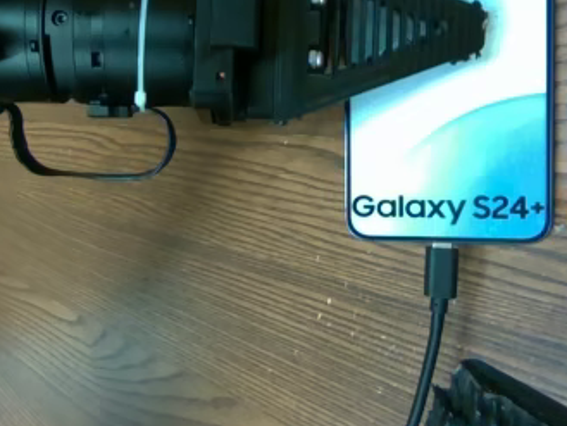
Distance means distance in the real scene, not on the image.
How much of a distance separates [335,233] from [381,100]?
0.237ft

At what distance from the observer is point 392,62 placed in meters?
0.213

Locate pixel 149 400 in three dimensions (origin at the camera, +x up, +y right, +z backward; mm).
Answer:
(-139, -99, -409)

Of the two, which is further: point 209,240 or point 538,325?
point 209,240

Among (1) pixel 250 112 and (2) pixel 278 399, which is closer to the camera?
(1) pixel 250 112

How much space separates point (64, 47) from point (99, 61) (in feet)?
0.044

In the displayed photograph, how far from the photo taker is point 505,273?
0.250 meters

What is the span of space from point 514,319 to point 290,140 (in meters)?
0.136

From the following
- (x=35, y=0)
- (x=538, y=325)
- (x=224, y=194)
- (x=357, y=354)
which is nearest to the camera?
(x=35, y=0)

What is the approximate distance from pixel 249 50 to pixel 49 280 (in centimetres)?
38.9

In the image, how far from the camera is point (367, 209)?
27.6 centimetres

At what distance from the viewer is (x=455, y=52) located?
221mm

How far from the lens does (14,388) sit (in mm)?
556

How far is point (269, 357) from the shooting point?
332mm

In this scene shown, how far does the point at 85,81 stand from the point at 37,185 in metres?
0.343

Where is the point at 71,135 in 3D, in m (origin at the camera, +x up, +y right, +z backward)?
(0.066, -0.181, -0.455)

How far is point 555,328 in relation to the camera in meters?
0.241

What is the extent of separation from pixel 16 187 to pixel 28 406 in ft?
0.727

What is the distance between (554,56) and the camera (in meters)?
0.232

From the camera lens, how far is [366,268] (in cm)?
29.0

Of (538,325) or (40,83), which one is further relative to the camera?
(538,325)

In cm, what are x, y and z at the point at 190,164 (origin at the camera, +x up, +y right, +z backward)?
(3.2, -6.2, -36.4)

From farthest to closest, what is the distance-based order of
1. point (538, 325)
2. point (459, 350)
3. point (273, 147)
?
1. point (273, 147)
2. point (459, 350)
3. point (538, 325)
